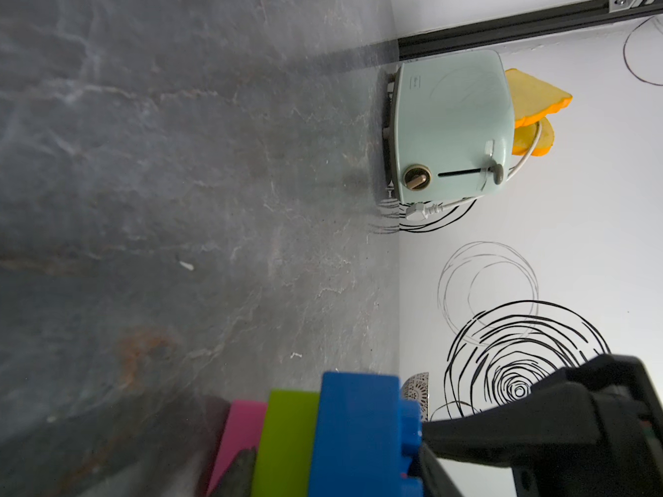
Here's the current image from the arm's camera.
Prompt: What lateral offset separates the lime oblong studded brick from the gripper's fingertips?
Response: 1.2 centimetres to the left

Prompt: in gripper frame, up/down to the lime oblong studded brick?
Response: 1.3 centimetres up

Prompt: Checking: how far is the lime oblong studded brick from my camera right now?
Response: 8.1 centimetres

